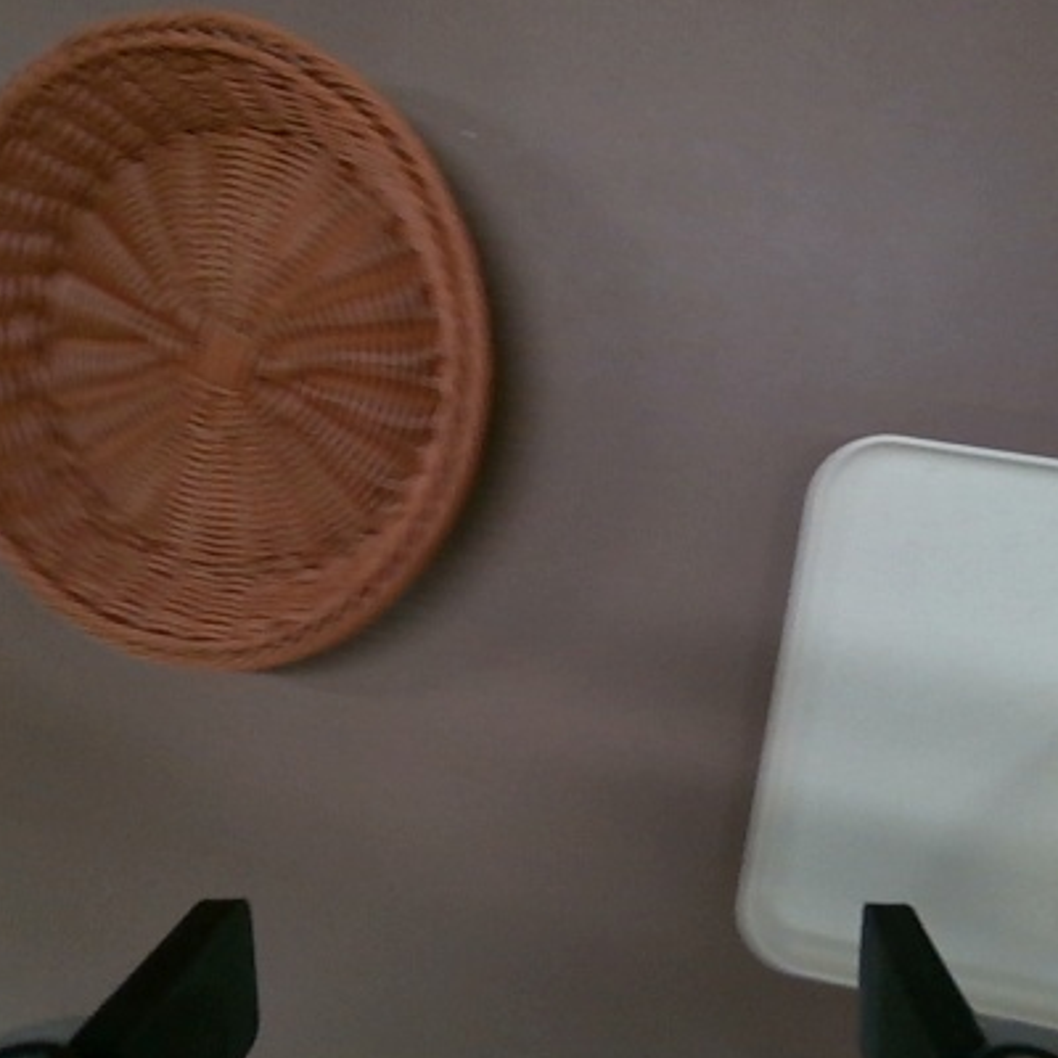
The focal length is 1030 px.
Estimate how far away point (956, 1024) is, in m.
0.114
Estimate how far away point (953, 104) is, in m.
0.439
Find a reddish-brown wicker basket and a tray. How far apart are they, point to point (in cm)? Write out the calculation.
Reddish-brown wicker basket: pixel (202, 318), depth ≈ 50.3 cm
Tray: pixel (985, 596), depth ≈ 46.7 cm
Offset in the image plane ≈ 39.7 cm
Depth offset = 50.3 − 46.7 = 3.6 cm
Total distance = √(offset in the image plane² + depth offset²) = √(39.7² + 3.6²) = 39.9 cm
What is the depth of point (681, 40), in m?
0.455
